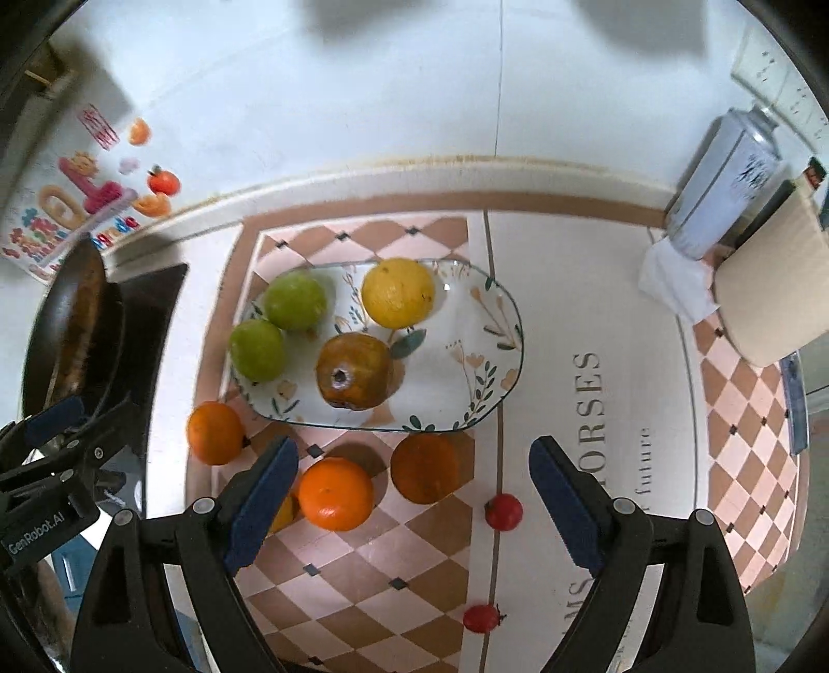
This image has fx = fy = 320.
Q: Which would you need a smaller bag to carry, the yellow citrus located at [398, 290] or the small red fruit located at [505, 510]?
A: the small red fruit
Q: Claim one: the small red fruit located at [505, 510] is longer than the brown fruit located at [355, 363]. Claim two: the small red fruit located at [505, 510] is shorter than the brown fruit located at [355, 363]. Which one can be rejected, claim one or claim two?
A: claim one
Q: If the photo is rotated 180 degrees, on which side of the yellow citrus does the pale green round fruit located at [257, 349] appear, left or right?
A: right
Q: Were the brown fruit located at [355, 363] swapped with the small red fruit located at [505, 510], would the brown fruit located at [355, 363] move toward the right side of the frame?
A: yes
Q: Sweeping your eyes across this photo in one direction, from which side, left or right, should you start so that the pale green round fruit located at [257, 349] is seen before the yellow citrus?
A: left
Q: Dragging the mouse pointer from the small red fruit located at [505, 510] to the brown fruit located at [355, 363] in this image, which way would it move, right or left?
A: left
